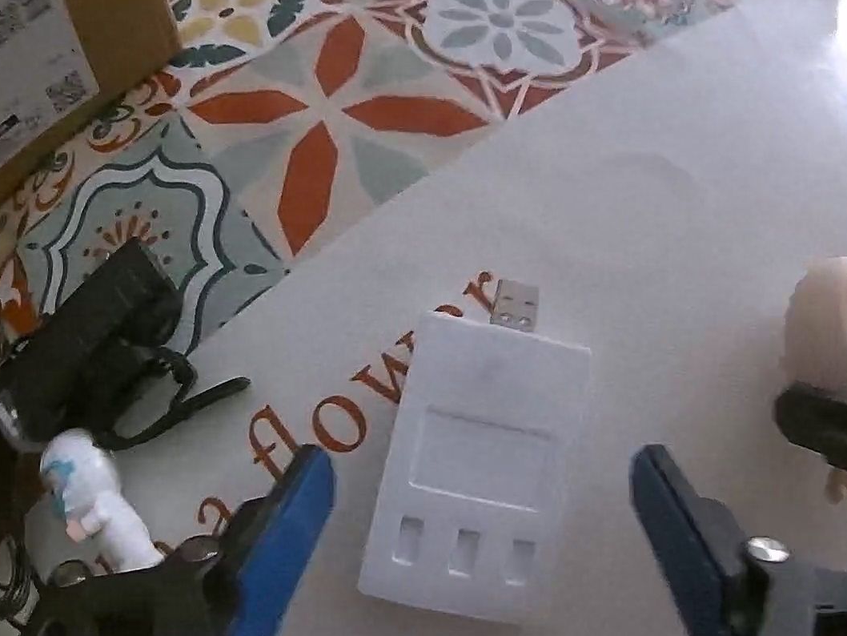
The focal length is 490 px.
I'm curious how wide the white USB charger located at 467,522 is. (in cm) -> Close to 4.4 cm.
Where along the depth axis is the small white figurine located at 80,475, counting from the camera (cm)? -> About 9.6 cm from the camera.
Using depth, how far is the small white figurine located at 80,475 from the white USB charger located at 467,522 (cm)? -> approx 10.7 cm
